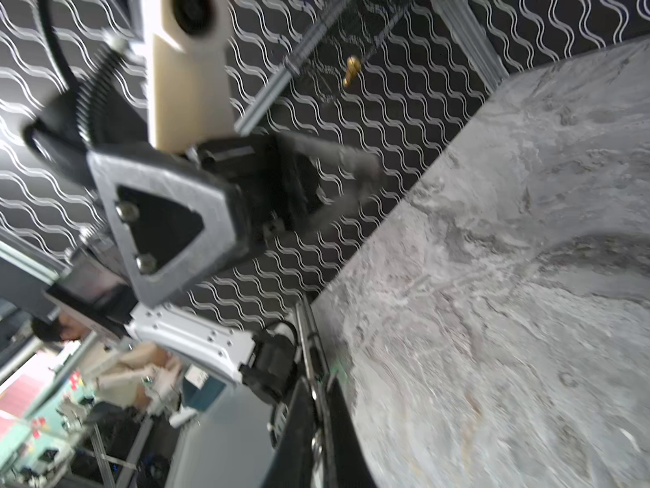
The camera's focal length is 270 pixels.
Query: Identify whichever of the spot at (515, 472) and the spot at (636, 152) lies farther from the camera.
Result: The spot at (636, 152)
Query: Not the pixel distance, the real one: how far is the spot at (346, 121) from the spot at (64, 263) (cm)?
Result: 72.2 cm
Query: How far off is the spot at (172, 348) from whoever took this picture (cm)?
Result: 43.8 cm
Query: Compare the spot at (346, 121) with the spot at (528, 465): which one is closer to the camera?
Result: The spot at (528, 465)
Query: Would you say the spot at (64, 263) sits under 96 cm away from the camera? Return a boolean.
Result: True
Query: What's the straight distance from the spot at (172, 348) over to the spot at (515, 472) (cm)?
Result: 45.7 cm
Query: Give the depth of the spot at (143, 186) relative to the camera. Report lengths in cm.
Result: 9.2 cm
